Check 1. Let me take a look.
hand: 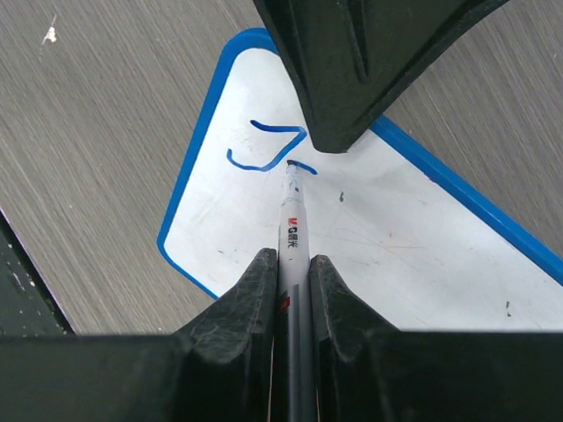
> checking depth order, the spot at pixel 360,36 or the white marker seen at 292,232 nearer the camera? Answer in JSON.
{"answer": "spot at pixel 360,36"}
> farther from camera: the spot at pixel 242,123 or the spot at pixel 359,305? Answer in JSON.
{"answer": "spot at pixel 242,123"}
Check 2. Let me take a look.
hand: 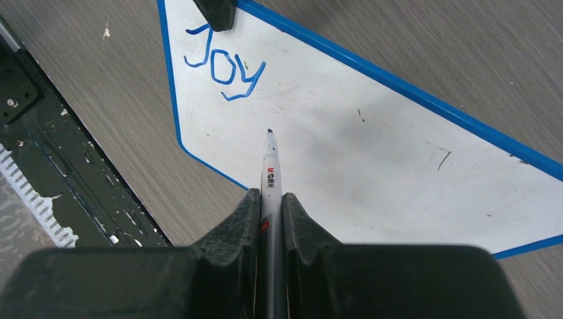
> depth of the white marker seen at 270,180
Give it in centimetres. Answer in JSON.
{"answer_cm": 14.0}
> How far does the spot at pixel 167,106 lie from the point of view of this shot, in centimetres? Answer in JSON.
{"answer_cm": 36.2}
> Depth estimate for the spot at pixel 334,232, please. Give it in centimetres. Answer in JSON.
{"answer_cm": 30.2}
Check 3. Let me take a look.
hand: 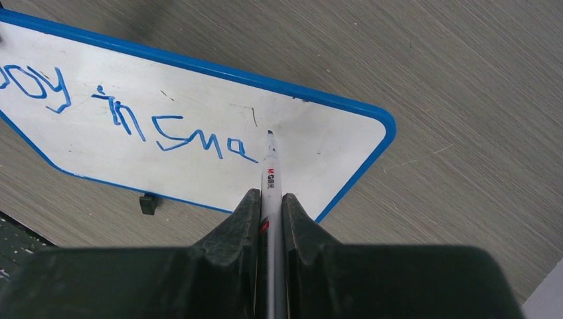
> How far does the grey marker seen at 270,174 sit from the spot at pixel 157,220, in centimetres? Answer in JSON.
{"answer_cm": 26.6}
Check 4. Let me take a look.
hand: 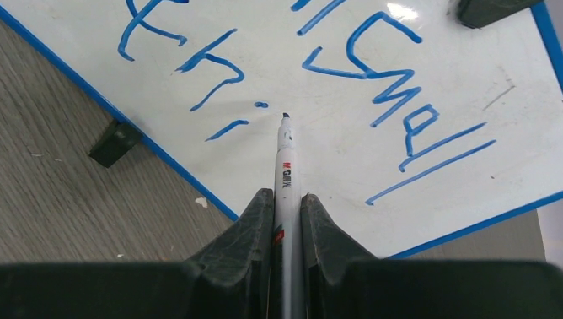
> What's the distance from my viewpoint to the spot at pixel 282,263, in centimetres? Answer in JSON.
{"answer_cm": 10.4}
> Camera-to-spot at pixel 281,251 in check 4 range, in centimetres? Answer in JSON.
{"answer_cm": 10.8}
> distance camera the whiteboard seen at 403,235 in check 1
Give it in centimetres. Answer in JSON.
{"answer_cm": 17.9}
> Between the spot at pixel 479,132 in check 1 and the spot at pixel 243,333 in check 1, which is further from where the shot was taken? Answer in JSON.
{"answer": "spot at pixel 479,132 in check 1"}
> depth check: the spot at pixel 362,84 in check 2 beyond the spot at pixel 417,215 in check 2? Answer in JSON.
{"answer": false}
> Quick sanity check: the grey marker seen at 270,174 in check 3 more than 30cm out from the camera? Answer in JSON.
{"answer": false}
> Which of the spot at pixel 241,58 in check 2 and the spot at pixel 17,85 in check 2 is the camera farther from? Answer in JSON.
{"answer": "spot at pixel 17,85 in check 2"}
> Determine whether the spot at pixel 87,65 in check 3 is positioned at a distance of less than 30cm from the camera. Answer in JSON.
{"answer": true}
